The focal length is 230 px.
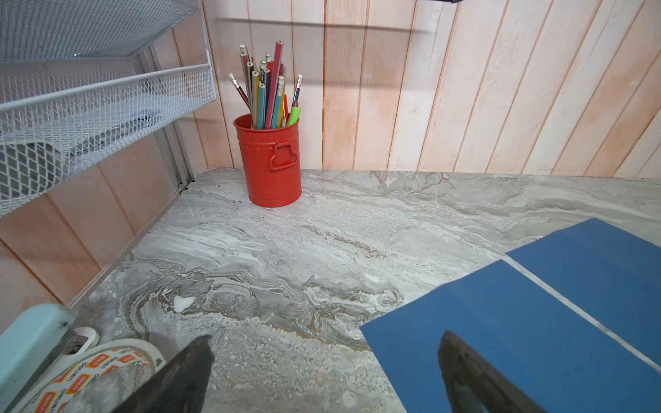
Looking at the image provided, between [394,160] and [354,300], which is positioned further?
[394,160]

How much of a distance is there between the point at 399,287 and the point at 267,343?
14.3 centimetres

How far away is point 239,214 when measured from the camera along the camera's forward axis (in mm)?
342

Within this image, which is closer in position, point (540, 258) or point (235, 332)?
point (235, 332)

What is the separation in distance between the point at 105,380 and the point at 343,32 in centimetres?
47.0

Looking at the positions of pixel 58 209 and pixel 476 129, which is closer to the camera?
pixel 58 209

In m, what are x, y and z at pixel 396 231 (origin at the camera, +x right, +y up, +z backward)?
(0.097, -0.030, -0.320)

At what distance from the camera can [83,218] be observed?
293 millimetres

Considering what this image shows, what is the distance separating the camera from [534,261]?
28.2 centimetres

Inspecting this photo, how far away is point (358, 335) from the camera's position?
0.210 meters

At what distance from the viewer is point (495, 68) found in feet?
1.277

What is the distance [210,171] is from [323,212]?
25.4 cm

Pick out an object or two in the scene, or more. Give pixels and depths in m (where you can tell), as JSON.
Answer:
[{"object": "tape roll", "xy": [105, 369], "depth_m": 0.183}, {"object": "red pencil cup", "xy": [272, 164], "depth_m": 0.318}, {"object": "mint stapler", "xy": [32, 343]}]

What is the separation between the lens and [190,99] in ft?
1.058

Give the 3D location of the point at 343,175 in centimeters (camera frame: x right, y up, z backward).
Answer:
(3.3, 6.0, -44.3)

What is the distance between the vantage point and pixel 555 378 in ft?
0.607

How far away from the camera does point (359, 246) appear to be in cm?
29.7
